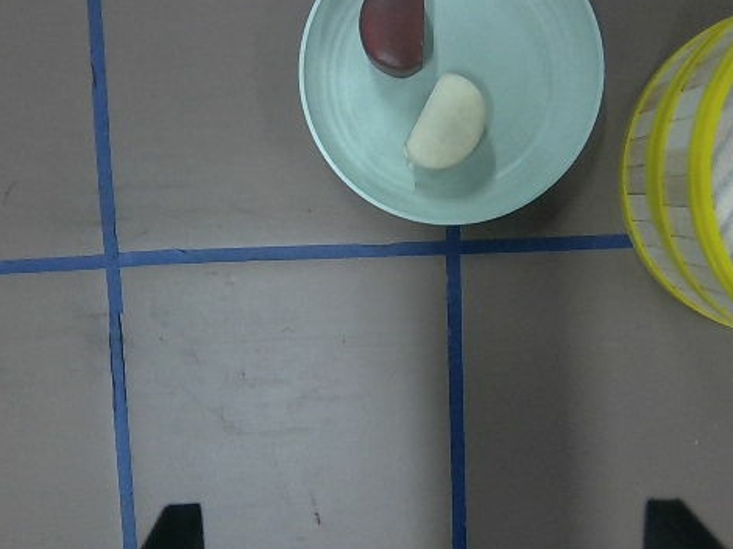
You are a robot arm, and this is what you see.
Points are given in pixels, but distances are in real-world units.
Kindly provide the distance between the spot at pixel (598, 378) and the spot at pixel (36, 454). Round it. 41 cm
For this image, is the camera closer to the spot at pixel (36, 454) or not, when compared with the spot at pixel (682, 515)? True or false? false
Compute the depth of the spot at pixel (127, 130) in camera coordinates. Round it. 50 cm
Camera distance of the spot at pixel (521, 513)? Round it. 53 cm
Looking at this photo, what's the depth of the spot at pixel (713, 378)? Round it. 51 cm
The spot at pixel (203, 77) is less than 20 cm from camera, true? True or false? false
